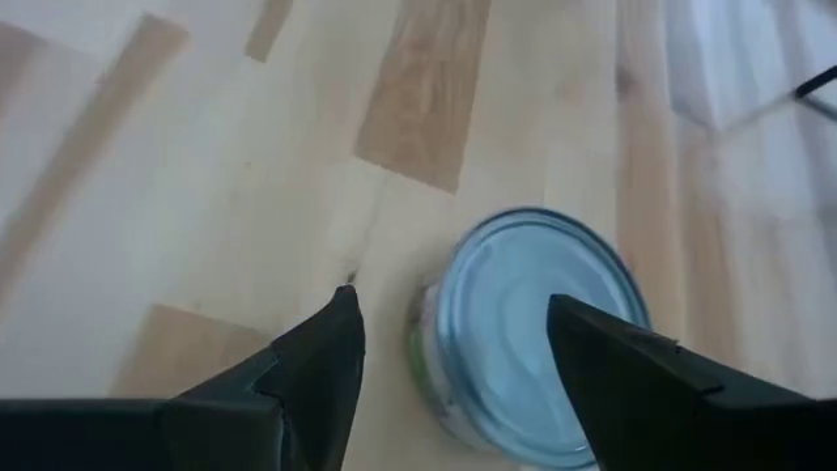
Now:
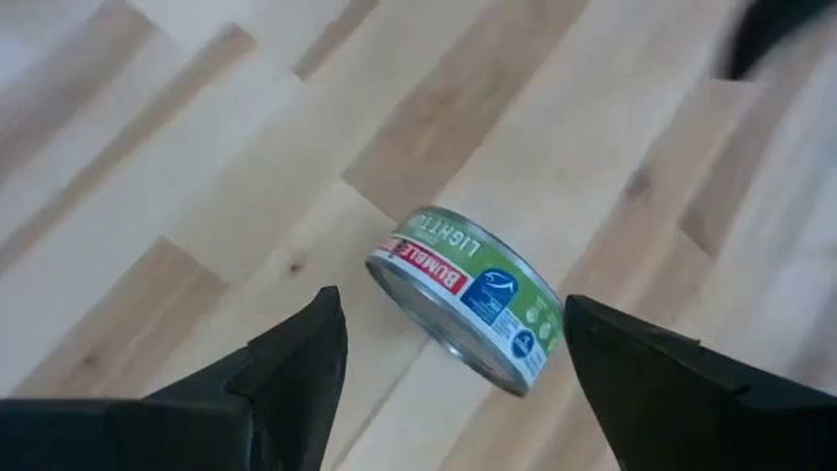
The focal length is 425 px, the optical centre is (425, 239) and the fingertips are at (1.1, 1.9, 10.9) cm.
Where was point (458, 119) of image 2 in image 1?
[443, 60]
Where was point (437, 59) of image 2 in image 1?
[395, 7]
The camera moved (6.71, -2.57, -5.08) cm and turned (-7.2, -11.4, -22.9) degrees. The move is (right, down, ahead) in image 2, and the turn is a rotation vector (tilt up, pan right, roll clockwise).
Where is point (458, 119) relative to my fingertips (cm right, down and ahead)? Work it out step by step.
In image 1: (443, 60)
Lens distortion: small
Without the rotation = (443, 60) rotated by (7.2, 11.4, 22.9) degrees = (620, 26)
Parallax in x = 620 - 458 = 162 px
Pixels from centre = 620 - 425 = 195 px
Depth = (focal length * move right - pixels from centre * move ahead) / parallax = (425 * 6.71 - 195 * (-5.08)) / 162 = (2851.75 - (-990.6)) / 162 = 3842.35 / 162 = 23.7 cm
Right of the camera = (x - centre x) * depth / focal length = (458 - 425) * 23.7 / 425 = 1.8 cm
Down from the camera = (y - centre y) * depth / focal length = (119 - 239) * 23.7 / 425 = -6.7 cm
Offset = (right, down, depth) - fingertips = (1.8, -6.7, 23.7) - (1.1, 1.9, 10.9) = (0.7, -8.6, 12.8) cm
Would closing now pinch that exact spot? no
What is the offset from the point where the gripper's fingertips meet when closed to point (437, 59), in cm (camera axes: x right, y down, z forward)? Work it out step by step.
In image 1: (395, 7)
Lens distortion: small
Without the rotation = (395, 7) rotated by (7.2, 11.4, 22.9) degrees = (594, -50)
Parallax in x = 594 - 437 = 157 px
Pixels from centre = 594 - 425 = 169 px
Depth = (focal length * move right - pixels from centre * move ahead) / parallax = (425 * 6.71 - 169 * (-5.08)) / 157 = (2851.75 - (-858.52)) / 157 = 3710.27 / 157 = 23.6 cm
Right of the camera = (x - centre x) * depth / focal length = (437 - 425) * 23.6 / 425 = 0.7 cm
Down from the camera = (y - centre y) * depth / focal length = (59 - 239) * 23.6 / 425 = -10.0 cm
Offset = (right, down, depth) - fingertips = (0.7, -10.0, 23.6) - (1.1, 1.9, 10.9) = (-0.4, -11.9, 12.7) cm
Would closing now pinch that exact spot? no
